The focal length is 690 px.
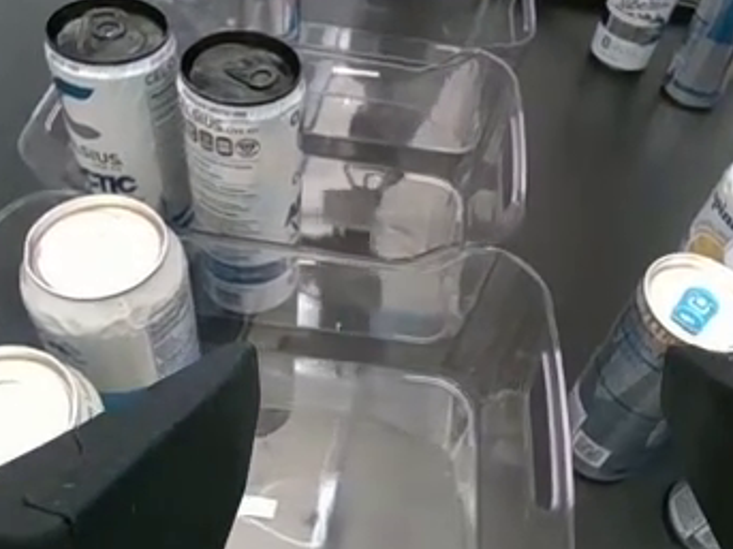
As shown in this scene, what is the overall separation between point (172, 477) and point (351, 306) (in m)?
0.336

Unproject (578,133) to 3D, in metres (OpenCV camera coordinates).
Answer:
(0.176, -0.117, 0.561)

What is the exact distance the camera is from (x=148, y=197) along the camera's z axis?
0.376 metres

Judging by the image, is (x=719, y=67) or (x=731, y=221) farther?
(x=719, y=67)

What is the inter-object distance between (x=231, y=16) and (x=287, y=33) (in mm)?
78

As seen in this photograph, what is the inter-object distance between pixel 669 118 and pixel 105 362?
0.510 meters

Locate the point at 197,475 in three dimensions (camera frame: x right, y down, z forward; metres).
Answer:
(-0.020, 0.024, 0.084)

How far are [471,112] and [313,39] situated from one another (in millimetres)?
171

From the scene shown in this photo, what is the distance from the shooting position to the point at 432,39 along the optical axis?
629mm

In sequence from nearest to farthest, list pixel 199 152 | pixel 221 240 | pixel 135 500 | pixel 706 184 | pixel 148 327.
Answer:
1. pixel 135 500
2. pixel 148 327
3. pixel 199 152
4. pixel 221 240
5. pixel 706 184

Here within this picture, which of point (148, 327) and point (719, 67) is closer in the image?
point (148, 327)

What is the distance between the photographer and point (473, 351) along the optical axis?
1.314ft

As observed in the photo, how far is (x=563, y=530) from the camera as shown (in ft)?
0.821

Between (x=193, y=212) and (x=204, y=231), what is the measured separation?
0.026m

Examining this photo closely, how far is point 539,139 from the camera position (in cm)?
55.2

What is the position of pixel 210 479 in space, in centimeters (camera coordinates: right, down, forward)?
(-1.9, 2.6, 8.8)

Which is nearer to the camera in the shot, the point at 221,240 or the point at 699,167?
the point at 221,240

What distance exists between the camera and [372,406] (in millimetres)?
391

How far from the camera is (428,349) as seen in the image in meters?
0.414

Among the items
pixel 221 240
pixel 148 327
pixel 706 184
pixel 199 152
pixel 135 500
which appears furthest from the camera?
pixel 706 184

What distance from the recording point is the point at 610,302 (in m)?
0.450

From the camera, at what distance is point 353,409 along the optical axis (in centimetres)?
38.9

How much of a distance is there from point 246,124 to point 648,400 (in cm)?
22.0
